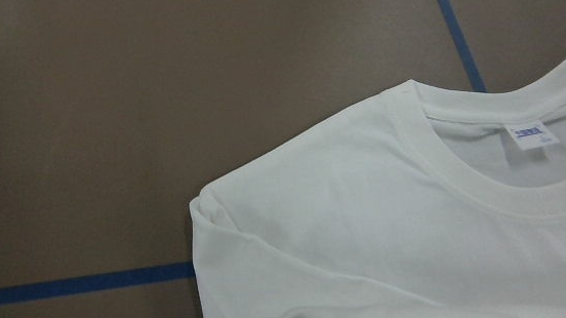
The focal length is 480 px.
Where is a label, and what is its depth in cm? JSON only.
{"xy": [532, 134], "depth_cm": 35.7}
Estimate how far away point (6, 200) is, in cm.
33.6
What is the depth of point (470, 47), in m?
0.391
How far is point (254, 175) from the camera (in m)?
0.343
